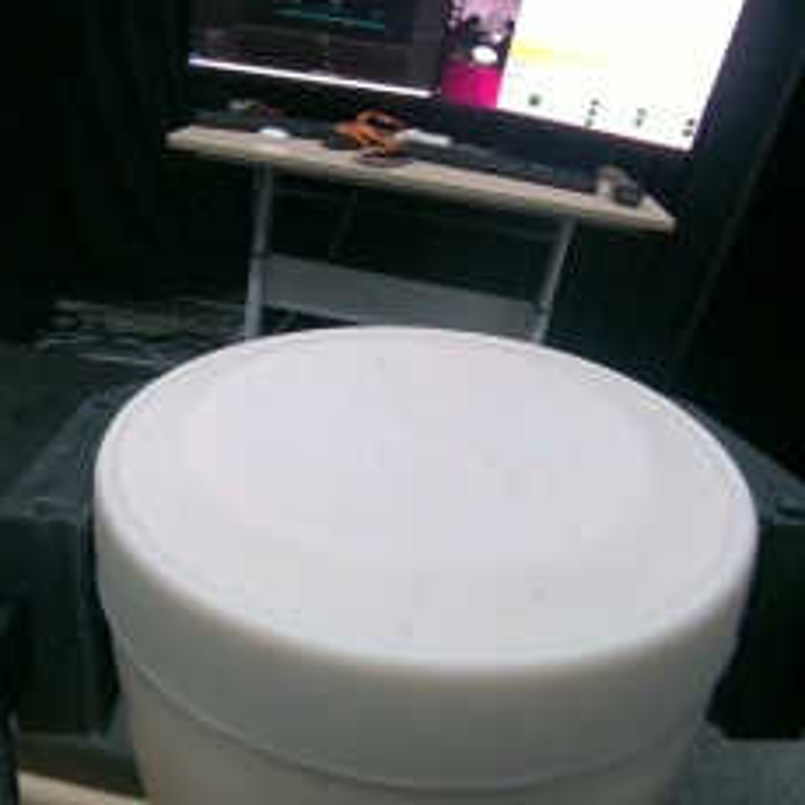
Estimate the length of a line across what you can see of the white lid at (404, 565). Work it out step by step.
Real size ≈ 5.6 cm
Edge pixels: (96, 565), (754, 565)
Size in pixels = 754 − 96 = 658 px
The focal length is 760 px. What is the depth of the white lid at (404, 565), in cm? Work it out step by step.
Distance from the camera = focal length × real size / size in pixels = 760 × 5.6 / 658 = 6.5 cm
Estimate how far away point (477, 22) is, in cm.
173.4
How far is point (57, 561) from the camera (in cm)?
7.1
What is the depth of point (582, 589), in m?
0.059
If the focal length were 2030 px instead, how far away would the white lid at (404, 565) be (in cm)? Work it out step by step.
Distance from the camera = focal length × real size / size in pixels = 2030 × 5.6 / 658 = 17.3 cm
